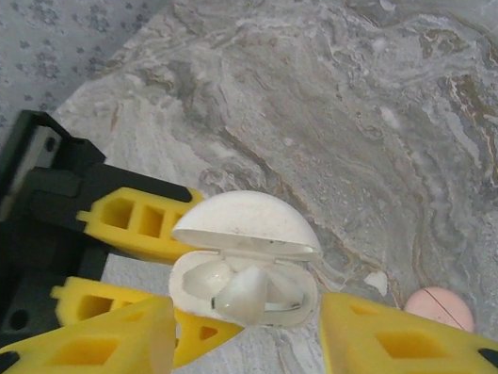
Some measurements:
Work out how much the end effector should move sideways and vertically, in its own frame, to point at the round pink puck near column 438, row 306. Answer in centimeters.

right 15.4; down 14.8

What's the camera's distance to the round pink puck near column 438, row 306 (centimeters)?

29.0

